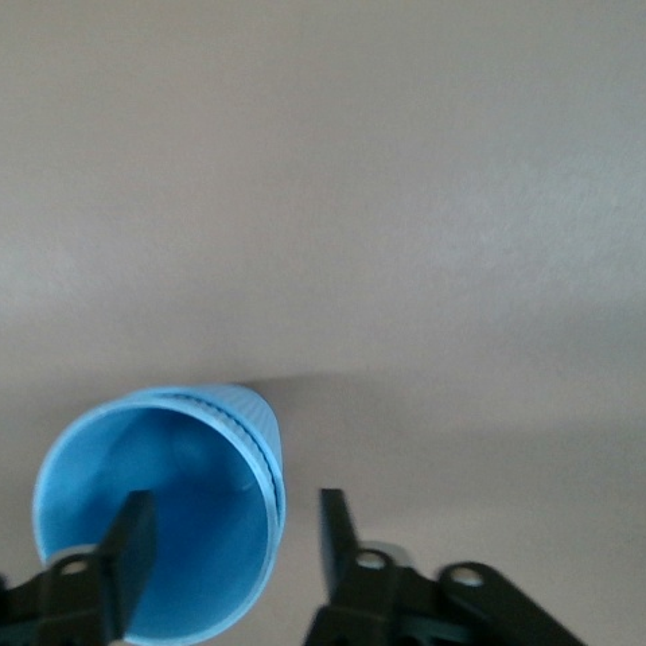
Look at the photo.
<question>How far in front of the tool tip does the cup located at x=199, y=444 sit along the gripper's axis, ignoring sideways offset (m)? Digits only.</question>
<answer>0.106</answer>
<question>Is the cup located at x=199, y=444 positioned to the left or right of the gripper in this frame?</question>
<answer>left</answer>
